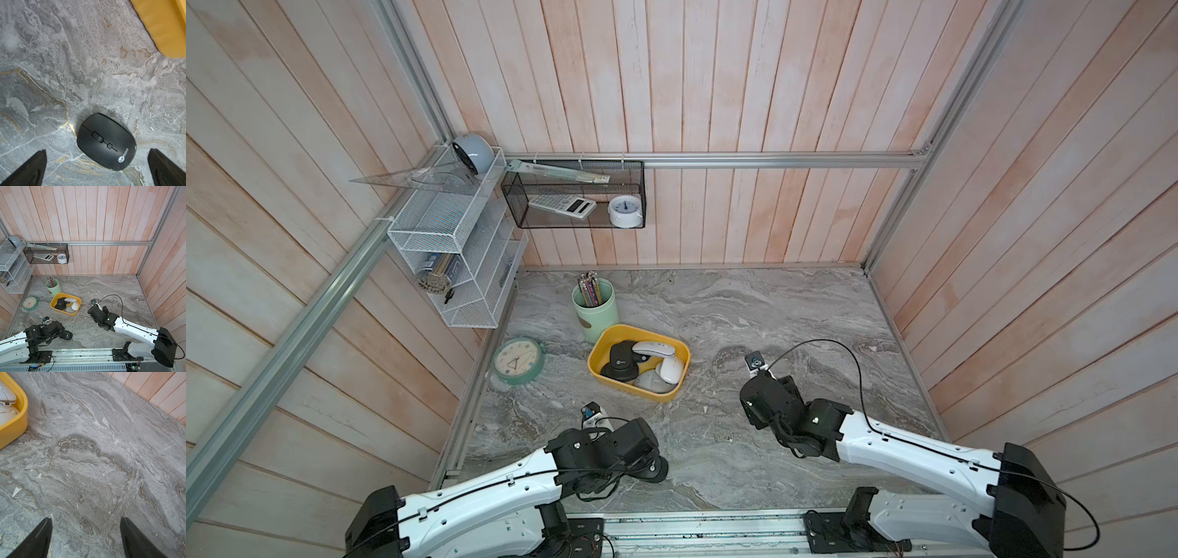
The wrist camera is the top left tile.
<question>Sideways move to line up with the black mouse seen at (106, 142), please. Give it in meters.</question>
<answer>Right: 0.011 meters</answer>
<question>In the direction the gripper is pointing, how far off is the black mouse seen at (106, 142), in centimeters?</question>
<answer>3.5 centimeters</answer>
